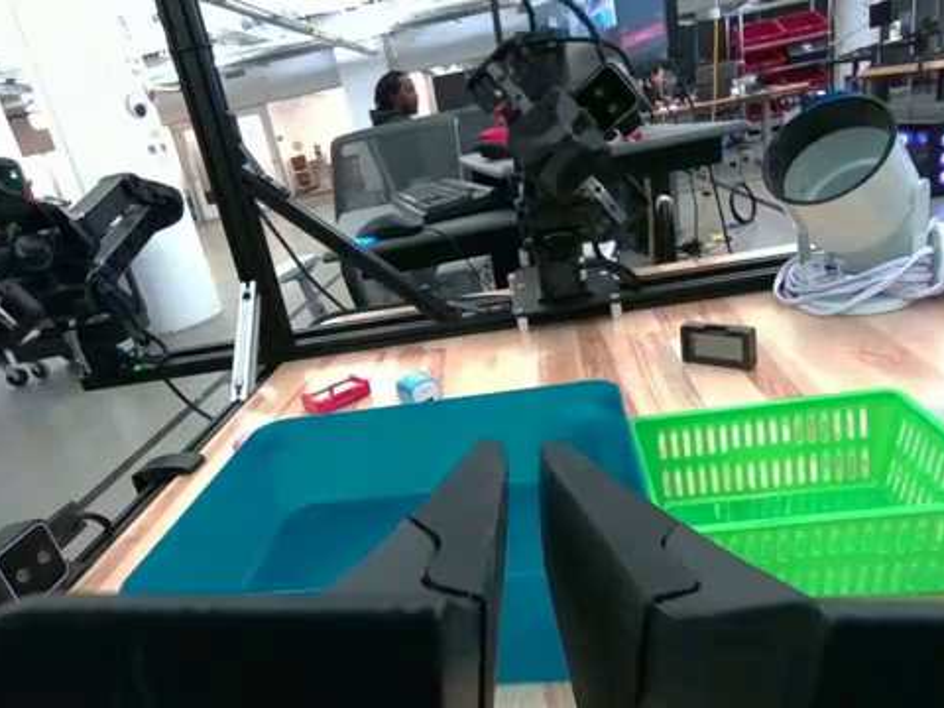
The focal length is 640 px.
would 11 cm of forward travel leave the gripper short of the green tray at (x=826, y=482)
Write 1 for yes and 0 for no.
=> 1
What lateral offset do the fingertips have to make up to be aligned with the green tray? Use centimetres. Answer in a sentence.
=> The horizontal offset in the image from the tool tip to the green tray is 20.3 cm to the right.
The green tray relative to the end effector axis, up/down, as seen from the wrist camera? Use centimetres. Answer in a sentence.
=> The TCP, moving up or down in the tool frame to center on the green tray, needs to go 14.5 cm down.
